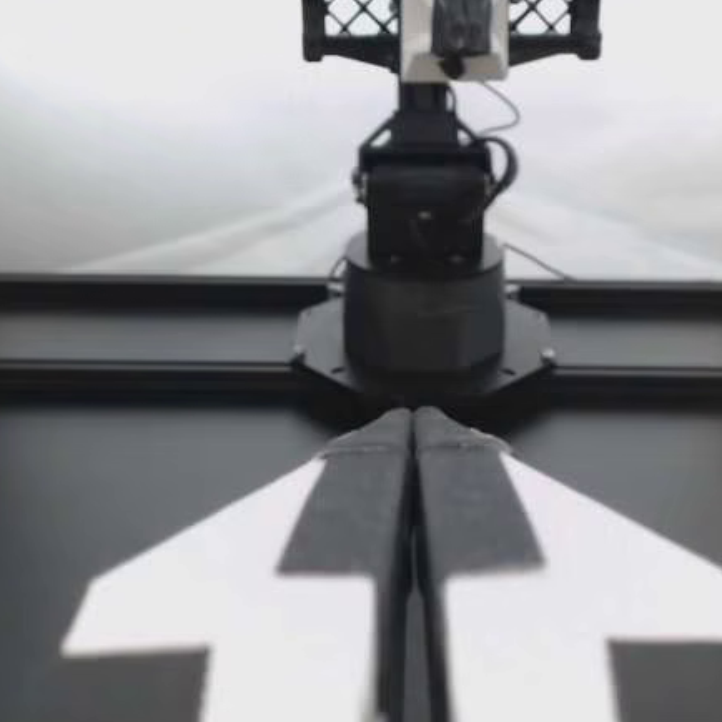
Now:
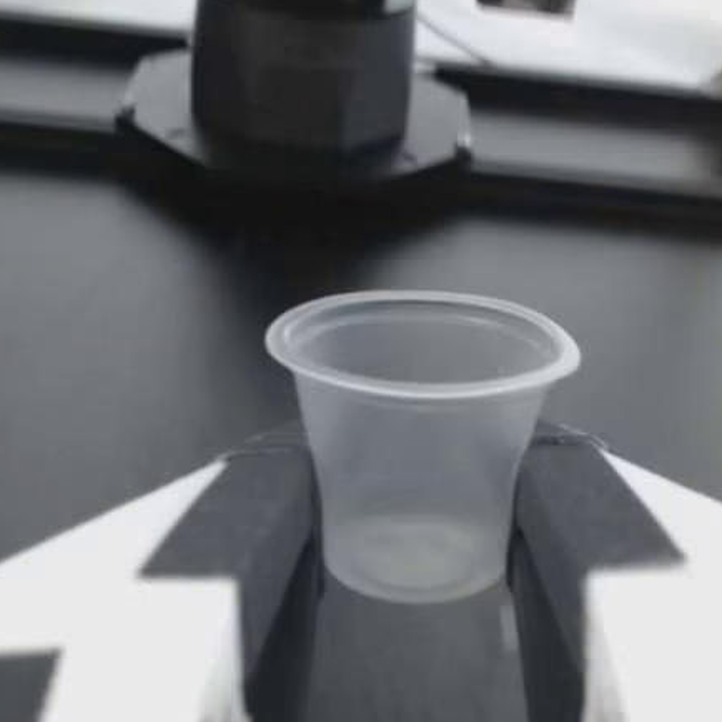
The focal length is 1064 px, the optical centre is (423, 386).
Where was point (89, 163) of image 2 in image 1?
[271, 396]
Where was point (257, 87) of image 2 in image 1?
[393, 333]
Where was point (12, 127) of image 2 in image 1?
[214, 374]
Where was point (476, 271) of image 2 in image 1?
[567, 456]
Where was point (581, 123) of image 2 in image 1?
[638, 323]
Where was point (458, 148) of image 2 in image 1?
[544, 360]
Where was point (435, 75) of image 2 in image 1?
[522, 301]
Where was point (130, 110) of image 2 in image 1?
[301, 355]
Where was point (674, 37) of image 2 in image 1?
[708, 239]
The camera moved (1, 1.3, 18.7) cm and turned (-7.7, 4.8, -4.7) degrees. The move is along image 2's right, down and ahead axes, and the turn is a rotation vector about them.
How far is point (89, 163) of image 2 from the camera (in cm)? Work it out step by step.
Same point in image 1: (271, 396)
Lens distortion: small
Corrected for the turn = (271, 396) rotated by (7.7, -4.8, 4.7) degrees = (183, 235)
Disparity in x = 183 − 89 = 94 px
Pixels from centre = 183 − 423 = -240 px
Depth = (focal length × move right − pixels from centre × move ahead) ÷ disparity = (1064 × 1 − (-240) × 18.7) ÷ 94 = (1064 − (-4488)) ÷ 94 = 5552 ÷ 94 = 59.1 cm
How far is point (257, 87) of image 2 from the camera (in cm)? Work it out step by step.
Same point in image 1: (393, 333)
Lens distortion: small
Corrected for the turn = (393, 333) rotated by (7.7, -4.8, 4.7) degrees = (313, 181)
Disparity in y = 181 − 87 = 94 px
Pixels from centre = 181 − 386 = -205 px
Depth = (focal length × move down − pixels from centre × move ahead) ÷ disparity = (1064 × 1.3 − (-205) × 18.7) ÷ 94 = (1383.2 − (-3833.5)) ÷ 94 = 5216.7 ÷ 94 = 55.5 cm
